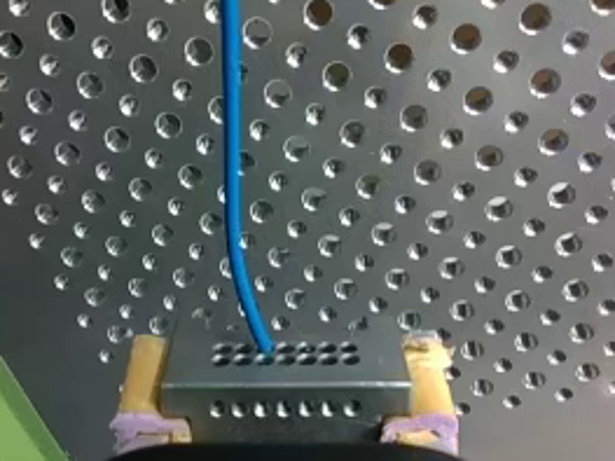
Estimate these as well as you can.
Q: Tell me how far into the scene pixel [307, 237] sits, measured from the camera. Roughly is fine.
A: 10 in
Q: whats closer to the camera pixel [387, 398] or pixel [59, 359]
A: pixel [387, 398]
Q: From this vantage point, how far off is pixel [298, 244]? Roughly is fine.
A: 10 in
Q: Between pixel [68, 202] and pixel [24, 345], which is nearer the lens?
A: pixel [68, 202]
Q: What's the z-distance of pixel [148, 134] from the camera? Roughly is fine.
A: 9 in
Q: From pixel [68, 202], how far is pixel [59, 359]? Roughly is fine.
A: 3 in
